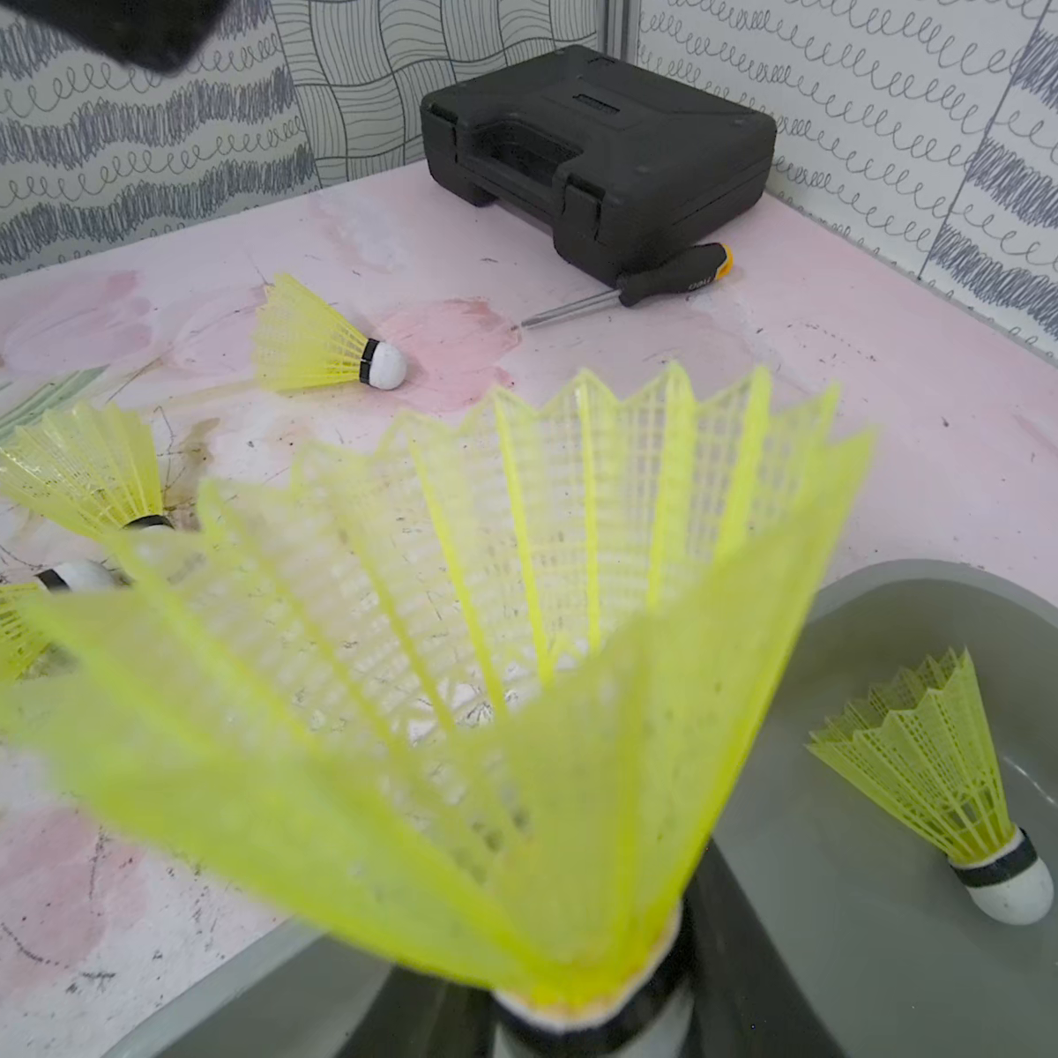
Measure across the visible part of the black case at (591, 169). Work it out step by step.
Real size ≈ 26.1 cm
Edge pixels: (421, 106), (729, 221)
Apparent size = √((729 - 421)² + (221 - 106)²) = 329 px
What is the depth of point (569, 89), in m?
0.486
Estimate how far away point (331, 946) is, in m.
0.157
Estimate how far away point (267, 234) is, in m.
0.475
